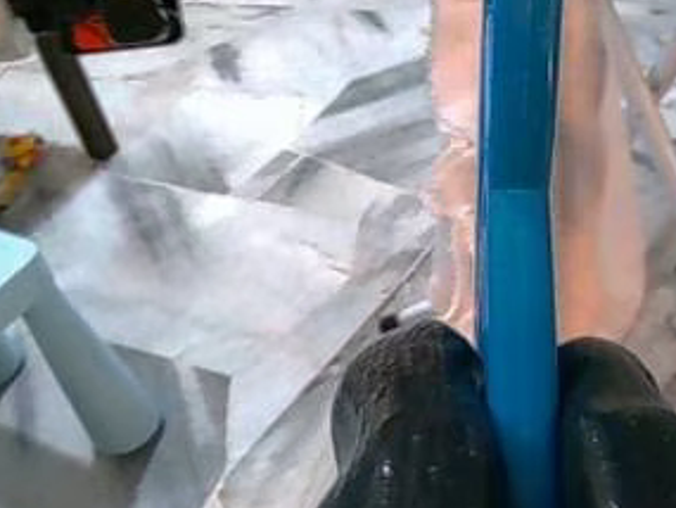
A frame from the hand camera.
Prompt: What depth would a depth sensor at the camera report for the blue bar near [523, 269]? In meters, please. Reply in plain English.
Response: 0.08 meters, roughly.

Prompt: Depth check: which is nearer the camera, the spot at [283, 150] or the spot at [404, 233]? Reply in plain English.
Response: Looks like the spot at [404, 233].

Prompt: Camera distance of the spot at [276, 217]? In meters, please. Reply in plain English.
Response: Looks like 1.47 meters.

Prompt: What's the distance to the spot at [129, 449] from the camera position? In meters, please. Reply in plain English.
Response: Roughly 1.15 meters from the viewpoint.

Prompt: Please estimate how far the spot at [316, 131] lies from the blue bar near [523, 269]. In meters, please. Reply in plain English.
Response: Close to 1.55 meters.

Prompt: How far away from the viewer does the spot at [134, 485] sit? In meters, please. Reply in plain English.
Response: 1.13 meters, roughly.

